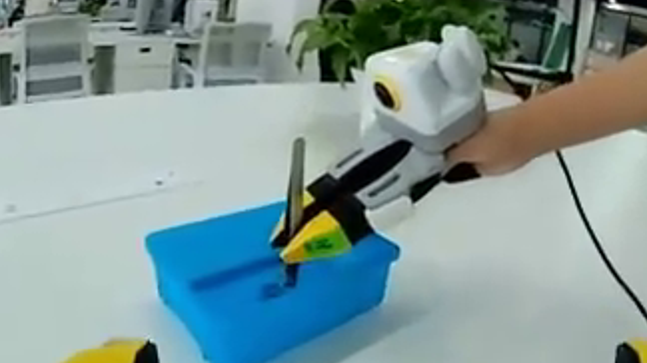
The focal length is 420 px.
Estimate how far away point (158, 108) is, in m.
0.823
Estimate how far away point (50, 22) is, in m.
1.769
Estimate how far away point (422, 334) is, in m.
0.306
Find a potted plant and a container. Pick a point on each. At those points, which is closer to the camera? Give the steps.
Potted plant: at (404, 12), depth: about 71.1 cm
Container: at (218, 268), depth: about 33.2 cm
Comparison: 33.2 < 71.1
Answer: container
